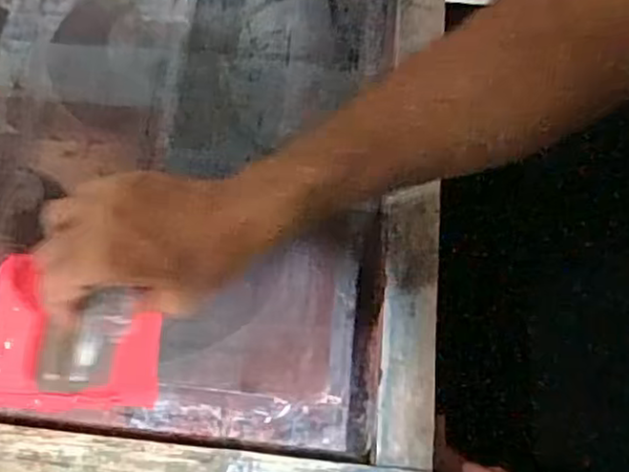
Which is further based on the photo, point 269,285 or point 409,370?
point 269,285

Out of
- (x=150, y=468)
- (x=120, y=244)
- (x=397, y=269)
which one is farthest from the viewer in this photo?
(x=397, y=269)

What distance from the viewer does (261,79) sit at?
0.581 metres

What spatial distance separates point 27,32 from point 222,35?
0.169 meters

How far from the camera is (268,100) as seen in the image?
1.880 ft

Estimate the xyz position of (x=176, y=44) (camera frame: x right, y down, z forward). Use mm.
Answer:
(-120, -163, 589)

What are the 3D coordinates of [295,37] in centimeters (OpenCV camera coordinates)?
(-1.8, -16.8, 59.8)

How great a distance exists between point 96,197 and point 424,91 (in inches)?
7.71

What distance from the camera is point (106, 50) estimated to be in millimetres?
589

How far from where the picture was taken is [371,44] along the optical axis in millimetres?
603

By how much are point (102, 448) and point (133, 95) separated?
289 mm

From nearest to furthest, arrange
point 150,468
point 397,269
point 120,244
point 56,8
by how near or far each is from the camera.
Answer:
point 120,244
point 150,468
point 397,269
point 56,8

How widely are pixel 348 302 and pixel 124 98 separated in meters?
0.251

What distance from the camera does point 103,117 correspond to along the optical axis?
1.846 feet

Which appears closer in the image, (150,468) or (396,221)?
(150,468)

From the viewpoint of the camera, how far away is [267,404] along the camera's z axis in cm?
48.2

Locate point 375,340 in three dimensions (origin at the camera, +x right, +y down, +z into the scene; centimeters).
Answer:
(4.2, 7.5, 50.7)

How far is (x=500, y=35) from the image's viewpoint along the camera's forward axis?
1.222 feet

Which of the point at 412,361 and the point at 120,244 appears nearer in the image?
the point at 120,244

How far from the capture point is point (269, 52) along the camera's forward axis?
59.2cm

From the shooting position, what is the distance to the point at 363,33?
608 mm

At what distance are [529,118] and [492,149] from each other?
2.5 cm

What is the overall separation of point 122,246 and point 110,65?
10.18 inches
